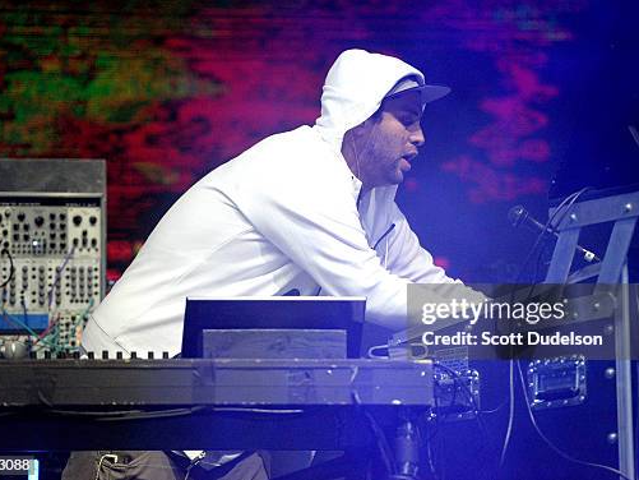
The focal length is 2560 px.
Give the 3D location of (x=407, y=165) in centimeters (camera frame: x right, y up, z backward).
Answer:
(26, 22, -751)

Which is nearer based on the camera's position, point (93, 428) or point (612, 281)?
point (93, 428)

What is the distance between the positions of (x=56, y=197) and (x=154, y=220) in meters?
1.51

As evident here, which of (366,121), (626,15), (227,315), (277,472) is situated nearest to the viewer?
(227,315)

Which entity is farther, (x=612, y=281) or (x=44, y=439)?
(x=612, y=281)

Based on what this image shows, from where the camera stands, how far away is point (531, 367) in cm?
629

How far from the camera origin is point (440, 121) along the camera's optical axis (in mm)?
10731

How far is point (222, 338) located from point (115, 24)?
608 centimetres

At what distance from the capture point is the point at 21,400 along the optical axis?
4500 mm

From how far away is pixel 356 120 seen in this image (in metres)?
7.19

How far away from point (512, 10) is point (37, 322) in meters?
2.79

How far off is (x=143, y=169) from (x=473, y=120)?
4.59 feet

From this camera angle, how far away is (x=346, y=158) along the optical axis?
24.4 ft

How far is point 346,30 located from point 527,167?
959mm

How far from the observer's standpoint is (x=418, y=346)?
572 cm

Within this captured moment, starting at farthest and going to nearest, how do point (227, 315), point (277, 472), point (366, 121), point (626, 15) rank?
point (626, 15) → point (366, 121) → point (277, 472) → point (227, 315)

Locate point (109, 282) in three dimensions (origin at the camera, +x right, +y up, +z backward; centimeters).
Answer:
(-81, -16, -988)

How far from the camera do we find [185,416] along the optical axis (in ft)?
15.3

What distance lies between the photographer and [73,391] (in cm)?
450

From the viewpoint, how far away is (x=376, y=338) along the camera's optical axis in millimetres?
7311

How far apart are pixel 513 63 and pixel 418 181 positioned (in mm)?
650

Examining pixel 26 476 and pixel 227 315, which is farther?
pixel 26 476

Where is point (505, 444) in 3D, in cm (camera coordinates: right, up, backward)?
(46, -50, -628)
